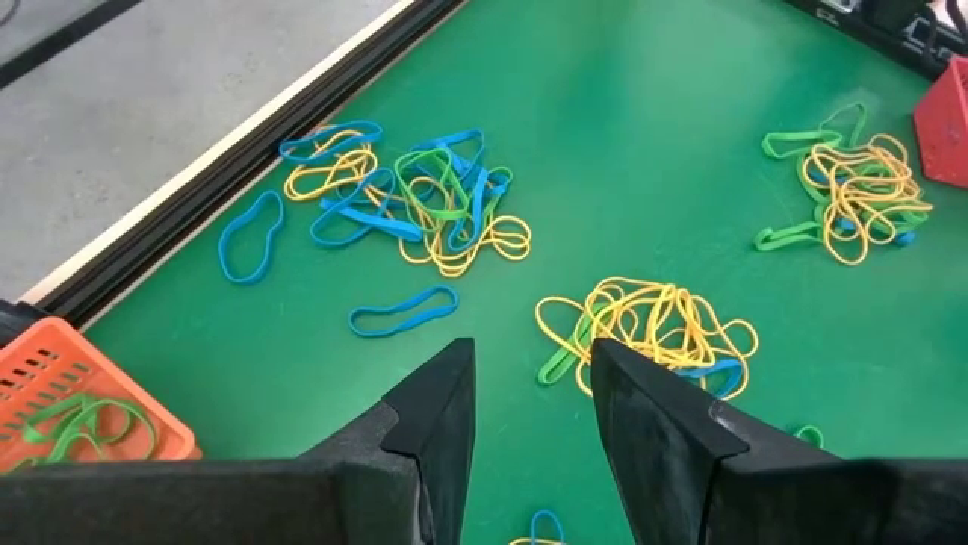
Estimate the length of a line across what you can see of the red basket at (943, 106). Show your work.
True size ~ 10.2 cm
Edges: (940, 76), (940, 180)
Size in pixels = 180 - 76 = 104 px
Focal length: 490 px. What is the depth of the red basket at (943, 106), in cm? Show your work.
Depth = focal length * true size / size in pixels = 490 * 10.2 / 104 = 48.1 cm
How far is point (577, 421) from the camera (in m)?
0.336
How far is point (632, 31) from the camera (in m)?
0.497
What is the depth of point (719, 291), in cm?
39.0
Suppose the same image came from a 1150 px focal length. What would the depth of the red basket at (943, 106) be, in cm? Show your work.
Depth = focal length * true size / size in pixels = 1150 * 10.2 / 104 = 112.8 cm
